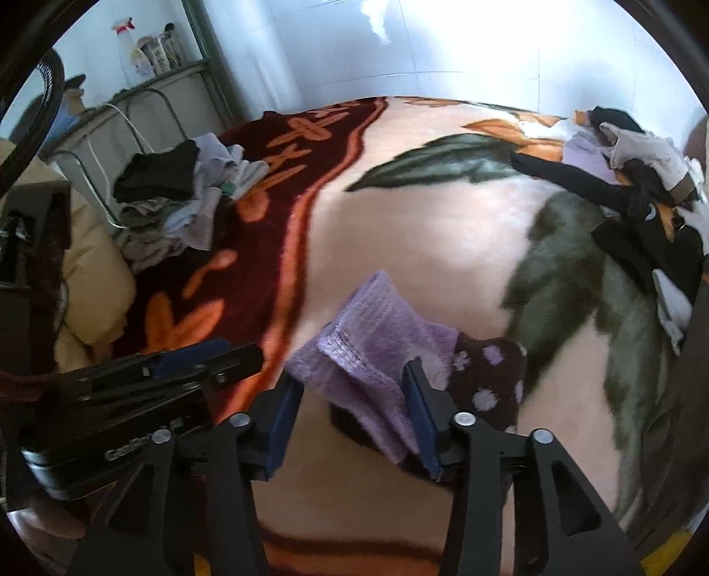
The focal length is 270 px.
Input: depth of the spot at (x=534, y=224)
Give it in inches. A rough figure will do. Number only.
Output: 8
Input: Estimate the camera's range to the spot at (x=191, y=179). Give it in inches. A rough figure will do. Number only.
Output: 10
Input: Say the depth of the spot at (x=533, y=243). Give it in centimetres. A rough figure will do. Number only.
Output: 19
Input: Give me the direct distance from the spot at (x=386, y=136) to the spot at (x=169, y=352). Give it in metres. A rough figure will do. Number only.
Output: 0.41
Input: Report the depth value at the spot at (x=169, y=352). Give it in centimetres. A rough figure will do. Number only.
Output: 14
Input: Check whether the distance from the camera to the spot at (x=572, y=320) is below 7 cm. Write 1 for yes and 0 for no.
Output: 0
